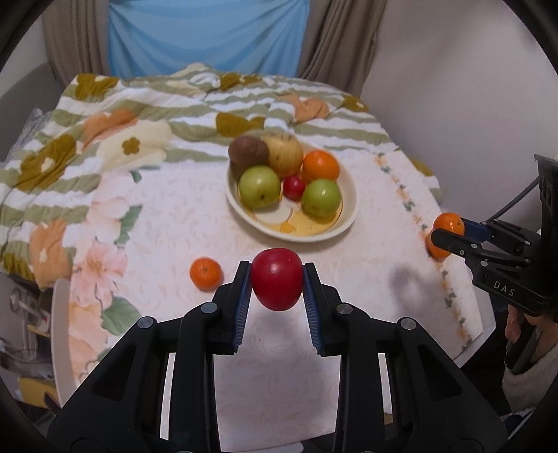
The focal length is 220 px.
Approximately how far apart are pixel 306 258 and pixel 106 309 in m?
0.268

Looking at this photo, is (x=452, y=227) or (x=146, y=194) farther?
(x=146, y=194)

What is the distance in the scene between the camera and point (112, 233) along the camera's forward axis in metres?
0.234

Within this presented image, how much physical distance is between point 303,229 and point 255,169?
101 millimetres

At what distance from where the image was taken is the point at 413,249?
1.001 ft

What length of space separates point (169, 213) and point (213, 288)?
0.405 feet

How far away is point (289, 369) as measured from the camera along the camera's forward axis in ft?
0.607

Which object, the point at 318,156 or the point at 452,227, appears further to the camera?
the point at 318,156

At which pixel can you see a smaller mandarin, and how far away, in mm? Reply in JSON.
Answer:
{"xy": [205, 273], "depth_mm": 208}

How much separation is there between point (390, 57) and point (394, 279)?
49.76 inches

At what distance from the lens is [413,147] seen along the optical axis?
897 mm

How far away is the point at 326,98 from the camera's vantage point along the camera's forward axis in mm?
936

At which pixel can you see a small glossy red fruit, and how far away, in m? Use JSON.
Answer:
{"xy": [277, 283], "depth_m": 0.101}

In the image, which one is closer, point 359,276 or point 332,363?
point 332,363

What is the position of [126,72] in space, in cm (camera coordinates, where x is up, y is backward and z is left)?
(95.5, -94.5, 102.9)

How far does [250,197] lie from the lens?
26.5 centimetres

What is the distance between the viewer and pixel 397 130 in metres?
0.988

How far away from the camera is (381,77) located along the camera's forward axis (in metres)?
1.003

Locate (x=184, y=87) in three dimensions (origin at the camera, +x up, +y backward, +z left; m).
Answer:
(0.571, -0.787, 0.424)
